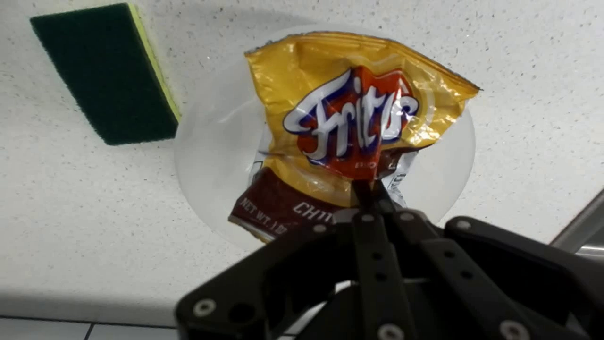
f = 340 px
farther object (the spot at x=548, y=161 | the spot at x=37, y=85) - the spot at x=548, y=161
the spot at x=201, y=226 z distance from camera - 39.8 centimetres
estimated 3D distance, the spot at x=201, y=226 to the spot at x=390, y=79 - 31.2 centimetres
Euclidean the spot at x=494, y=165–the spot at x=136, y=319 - 54.0 centimetres
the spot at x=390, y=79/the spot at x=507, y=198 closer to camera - the spot at x=390, y=79
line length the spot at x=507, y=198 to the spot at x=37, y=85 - 46.1 centimetres
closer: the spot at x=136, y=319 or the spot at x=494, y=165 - the spot at x=494, y=165
